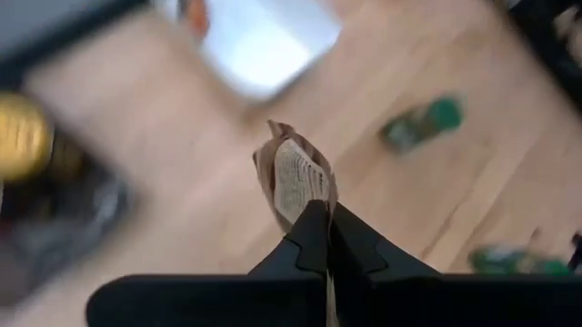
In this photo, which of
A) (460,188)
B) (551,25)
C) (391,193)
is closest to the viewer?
(391,193)

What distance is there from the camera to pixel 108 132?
32.5 centimetres

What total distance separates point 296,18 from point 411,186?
0.933ft

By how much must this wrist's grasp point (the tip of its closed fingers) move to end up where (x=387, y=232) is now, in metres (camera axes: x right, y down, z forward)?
(0.122, 0.074, 0.302)

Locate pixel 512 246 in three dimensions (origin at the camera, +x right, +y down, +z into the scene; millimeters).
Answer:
(357, 130, 476)

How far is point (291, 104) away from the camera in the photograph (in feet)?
1.295

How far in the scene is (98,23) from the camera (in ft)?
1.060

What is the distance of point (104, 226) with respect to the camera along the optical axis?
0.294 meters

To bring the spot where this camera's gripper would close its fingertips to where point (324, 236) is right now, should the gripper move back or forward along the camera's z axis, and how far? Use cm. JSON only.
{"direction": "back", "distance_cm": 3.3}

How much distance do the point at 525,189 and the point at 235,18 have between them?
540 mm

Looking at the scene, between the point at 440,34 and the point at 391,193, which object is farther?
the point at 440,34

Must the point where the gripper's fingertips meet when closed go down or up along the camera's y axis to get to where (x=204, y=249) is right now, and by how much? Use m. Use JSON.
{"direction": "down", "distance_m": 0.076}

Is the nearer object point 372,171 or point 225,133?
point 225,133

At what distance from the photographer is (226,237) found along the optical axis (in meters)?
0.347

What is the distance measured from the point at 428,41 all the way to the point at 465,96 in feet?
0.362

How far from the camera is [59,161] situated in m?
0.278

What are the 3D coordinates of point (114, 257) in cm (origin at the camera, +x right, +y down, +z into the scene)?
(-19.0, 9.6, 31.0)

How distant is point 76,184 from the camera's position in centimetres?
28.9

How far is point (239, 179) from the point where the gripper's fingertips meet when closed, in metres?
0.262

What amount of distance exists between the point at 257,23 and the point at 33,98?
27.1cm

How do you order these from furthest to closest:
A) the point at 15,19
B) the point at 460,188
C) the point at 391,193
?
the point at 460,188 → the point at 391,193 → the point at 15,19

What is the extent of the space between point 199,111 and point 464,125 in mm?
412

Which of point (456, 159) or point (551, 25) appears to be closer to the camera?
point (456, 159)

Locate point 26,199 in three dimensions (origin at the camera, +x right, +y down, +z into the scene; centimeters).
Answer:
(-23.7, 2.9, 25.9)

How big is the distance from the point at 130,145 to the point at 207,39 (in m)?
0.161

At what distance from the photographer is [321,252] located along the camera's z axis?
0.221ft

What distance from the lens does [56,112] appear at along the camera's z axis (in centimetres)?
31.2
